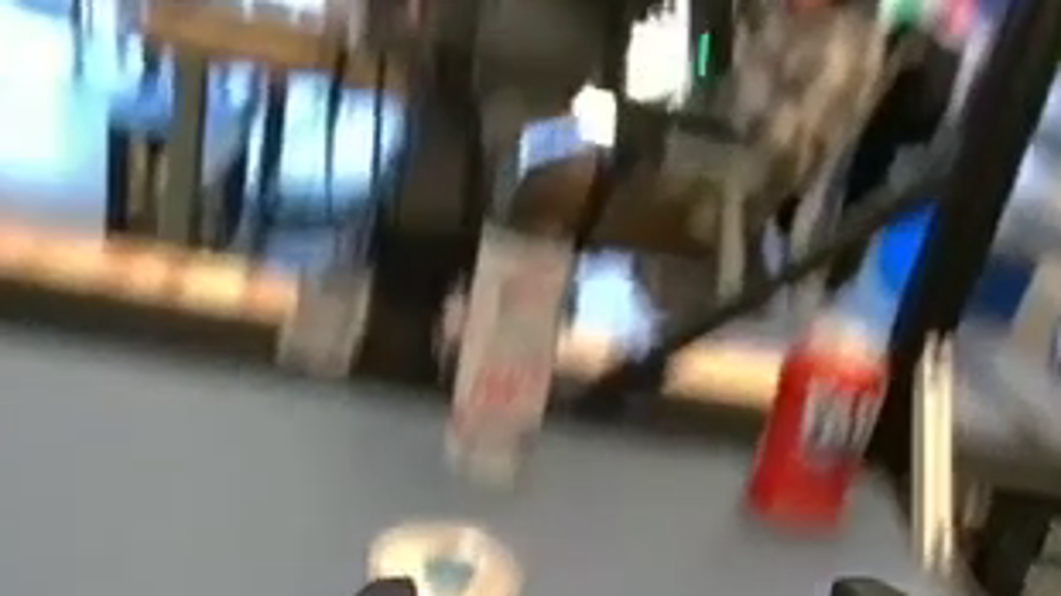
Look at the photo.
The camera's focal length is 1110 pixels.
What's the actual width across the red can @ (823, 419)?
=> roughly 0.064 meters
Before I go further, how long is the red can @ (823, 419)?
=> roughly 0.143 meters
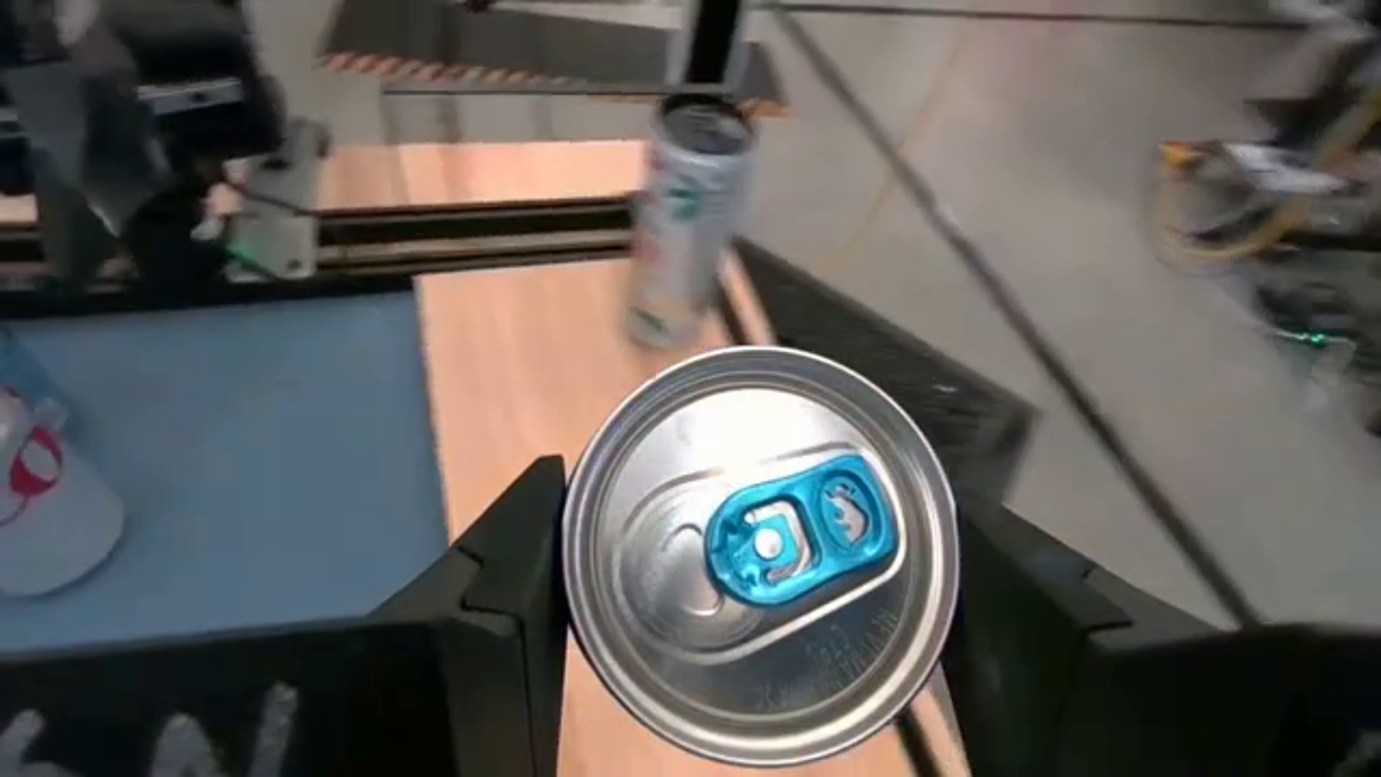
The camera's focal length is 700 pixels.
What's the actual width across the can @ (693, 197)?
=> roughly 0.055 meters
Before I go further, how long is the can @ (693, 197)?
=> roughly 0.153 meters
